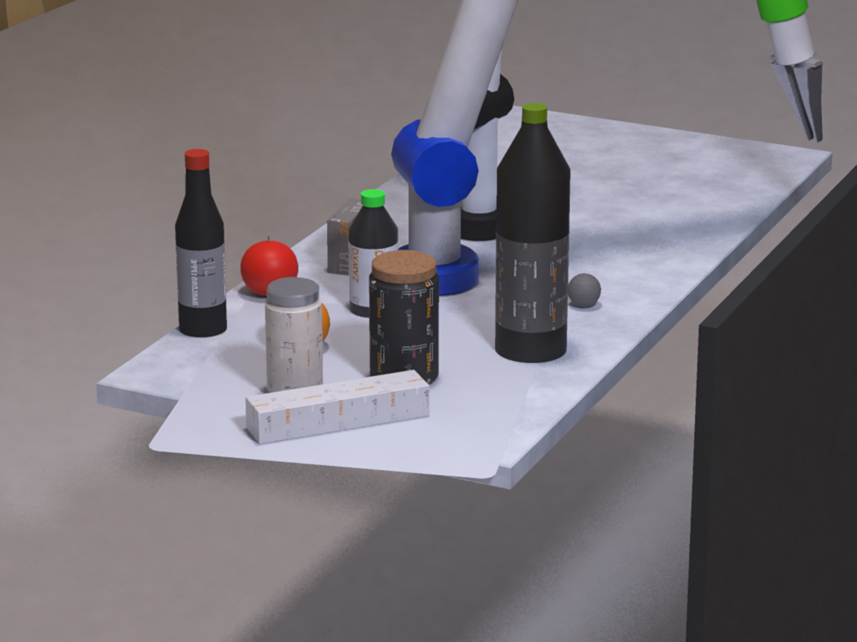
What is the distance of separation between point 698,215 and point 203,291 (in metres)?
0.78

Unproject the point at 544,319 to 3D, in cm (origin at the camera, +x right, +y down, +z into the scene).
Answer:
(13.9, -0.1, 325.2)

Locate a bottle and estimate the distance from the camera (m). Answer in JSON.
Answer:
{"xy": [532, 244], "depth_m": 3.212}

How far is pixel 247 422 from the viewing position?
121.77 inches

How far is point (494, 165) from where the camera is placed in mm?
3633

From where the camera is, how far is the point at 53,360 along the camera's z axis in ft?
15.80

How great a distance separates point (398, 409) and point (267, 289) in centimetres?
20.7

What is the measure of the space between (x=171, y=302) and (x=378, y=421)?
6.600ft

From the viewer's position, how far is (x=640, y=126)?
13.435ft

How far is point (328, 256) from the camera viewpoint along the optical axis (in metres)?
3.53

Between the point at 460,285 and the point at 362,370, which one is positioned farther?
the point at 460,285

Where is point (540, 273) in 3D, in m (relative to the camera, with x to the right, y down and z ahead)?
(0.133, -0.057, 3.227)

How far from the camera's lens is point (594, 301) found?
134.71 inches

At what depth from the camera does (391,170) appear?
5.75 metres

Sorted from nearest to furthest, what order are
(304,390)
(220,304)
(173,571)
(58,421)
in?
(304,390) < (220,304) < (173,571) < (58,421)

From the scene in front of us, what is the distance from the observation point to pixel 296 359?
3143mm

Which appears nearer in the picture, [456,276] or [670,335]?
[456,276]

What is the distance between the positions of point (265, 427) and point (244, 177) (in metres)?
2.69
